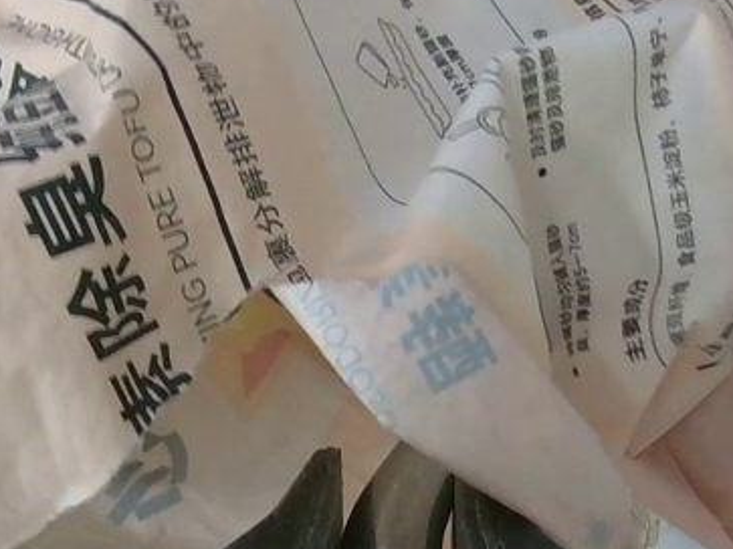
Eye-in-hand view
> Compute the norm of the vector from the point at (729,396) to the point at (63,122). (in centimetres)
About 16.1 cm
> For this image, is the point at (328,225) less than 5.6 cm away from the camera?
Nope
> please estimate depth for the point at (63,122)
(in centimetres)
About 10.5 cm
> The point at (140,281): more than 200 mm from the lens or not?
Nope
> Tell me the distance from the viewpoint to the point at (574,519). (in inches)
About 4.4 in
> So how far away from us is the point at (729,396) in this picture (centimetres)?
About 19.0 cm
